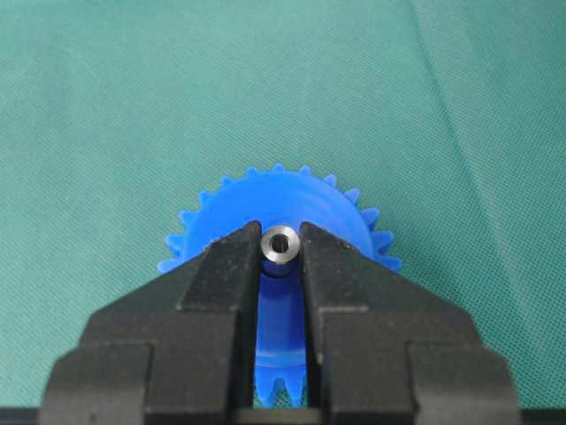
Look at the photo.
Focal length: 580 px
- Of the shaft near (x=281, y=242) and the medium gear near (x=283, y=209), which one is farther from the camera?
- The medium gear, I'd say.
- Of the spot at pixel (x=309, y=225) and the green-covered counter near (x=106, y=106), which one is farther from the camera?
- The green-covered counter near (x=106, y=106), I'd say.
- Of the spot at pixel (x=53, y=219) and the spot at pixel (x=351, y=17), which one is farther from the camera?
- The spot at pixel (x=351, y=17), I'd say.
- Of the spot at pixel (x=314, y=286) and the spot at pixel (x=72, y=188), which one is farther from the camera?
- The spot at pixel (x=72, y=188), I'd say.
- What is the distance between the camera and the spot at pixel (x=66, y=266)? No need to be exact.
- It's about 22 centimeters away.
- The spot at pixel (x=513, y=371): less than 47 centimeters from camera? Yes or no?
- Yes
- Judging from the image, how far is the medium gear near (x=283, y=209) from the green-covered counter near (x=106, y=106)? No need to be exact.
- Roughly 11 centimeters.
- Q: distance between the shaft near (x=281, y=242) and the spot at pixel (x=513, y=371)? No need to be exact.
- That's roughly 10 centimeters.
